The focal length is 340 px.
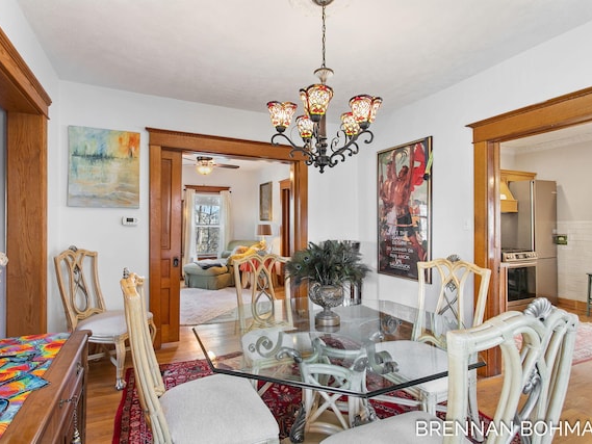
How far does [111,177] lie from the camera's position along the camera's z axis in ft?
10.7

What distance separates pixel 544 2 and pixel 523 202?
161 inches

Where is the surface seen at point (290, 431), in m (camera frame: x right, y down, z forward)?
(-0.03, 1.22, 1.99)

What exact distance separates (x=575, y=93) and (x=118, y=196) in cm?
381

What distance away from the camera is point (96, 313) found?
3016 millimetres

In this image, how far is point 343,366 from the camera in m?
1.63

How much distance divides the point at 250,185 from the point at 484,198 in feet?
21.4

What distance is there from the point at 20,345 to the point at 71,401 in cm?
33

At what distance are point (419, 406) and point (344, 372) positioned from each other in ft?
2.67

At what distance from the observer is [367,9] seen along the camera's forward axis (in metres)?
2.10

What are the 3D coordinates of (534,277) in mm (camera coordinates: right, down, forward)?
(3622, 840, 5306)

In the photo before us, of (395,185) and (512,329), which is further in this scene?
(395,185)

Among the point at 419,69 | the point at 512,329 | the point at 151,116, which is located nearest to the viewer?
the point at 512,329

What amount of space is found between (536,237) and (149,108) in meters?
5.75

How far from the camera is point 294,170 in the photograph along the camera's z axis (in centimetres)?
426

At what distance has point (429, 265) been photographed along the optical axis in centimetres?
268

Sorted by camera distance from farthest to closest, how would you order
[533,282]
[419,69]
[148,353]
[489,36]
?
[533,282], [419,69], [489,36], [148,353]

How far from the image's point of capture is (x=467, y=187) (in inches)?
125

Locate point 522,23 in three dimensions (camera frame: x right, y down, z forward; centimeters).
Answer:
(148, -130, 228)

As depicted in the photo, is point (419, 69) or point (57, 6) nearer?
point (57, 6)

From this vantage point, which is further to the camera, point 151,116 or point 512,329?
point 151,116

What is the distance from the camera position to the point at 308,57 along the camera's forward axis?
2.68 meters

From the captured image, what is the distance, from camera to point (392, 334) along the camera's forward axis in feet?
7.00
